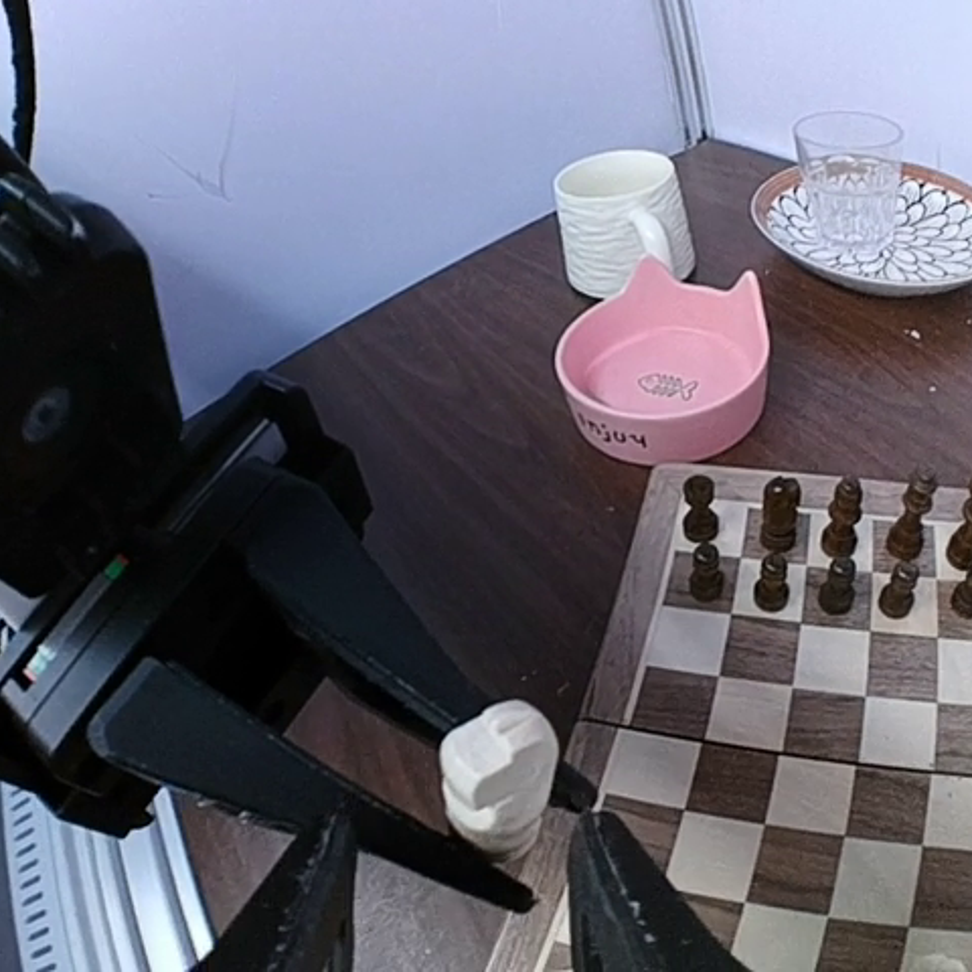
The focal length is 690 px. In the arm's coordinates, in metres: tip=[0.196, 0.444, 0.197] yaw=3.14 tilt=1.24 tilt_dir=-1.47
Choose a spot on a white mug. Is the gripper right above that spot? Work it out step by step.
White mug: pixel (618, 201)
Spot straight below the gripper: (482, 863)
Offset right in the picture ≈ 0.089 m
Offset up in the picture ≈ 0.411 m
Picture right, in the arm's axes = (cos(yaw), sin(yaw)) = (cos(3.14), sin(3.14)) = (-1.000, 0.002)
Picture up, in the arm's axes = (-sin(yaw), cos(yaw)) = (-0.002, -1.000)
Move = offset right * picture right + offset up * picture up = 0.089 * (-1.000, 0.002) + 0.411 * (-0.002, -1.000) = (-0.090, -0.411) m
Goal = tip + move = (0.196, 0.444) + (-0.090, -0.411) = (0.106, 0.033) m
Distance to move = sqrt((-0.090)^2 + (-0.411)^2) = 0.421 m
Lined up (within 0.02 m)? 0.421 >= 0.02, so no
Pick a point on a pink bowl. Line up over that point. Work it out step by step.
Pink bowl: pixel (659, 365)
Spot straight below the gripper: (482, 863)
Offset right in the picture ≈ 0.081 m
Offset up in the picture ≈ 0.321 m
Picture right, in the arm's axes = (cos(yaw), sin(yaw)) = (cos(3.14), sin(3.14)) = (-1.000, 0.002)
Picture up, in the arm's axes = (-sin(yaw), cos(yaw)) = (-0.002, -1.000)
Move = offset right * picture right + offset up * picture up = 0.081 * (-1.000, 0.002) + 0.321 * (-0.002, -1.000) = (-0.082, -0.321) m
Goal = tip + move = (0.196, 0.444) + (-0.082, -0.321) = (0.114, 0.123) m
Distance to move = sqrt((-0.082)^2 + (-0.321)^2) = 0.331 m
Lined up before the move (within 0.02 m)? 0.331 >= 0.02, so no
